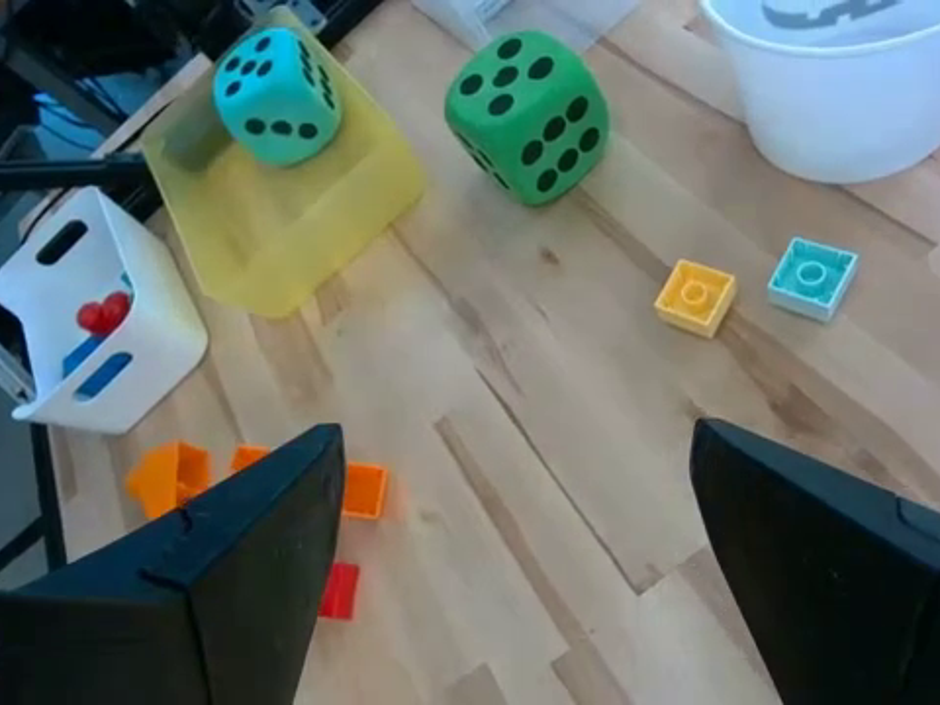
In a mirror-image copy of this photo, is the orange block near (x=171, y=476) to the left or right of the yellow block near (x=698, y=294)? right
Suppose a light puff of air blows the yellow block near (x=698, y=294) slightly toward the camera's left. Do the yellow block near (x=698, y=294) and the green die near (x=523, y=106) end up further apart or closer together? closer together
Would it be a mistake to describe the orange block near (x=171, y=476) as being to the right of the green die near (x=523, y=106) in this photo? yes
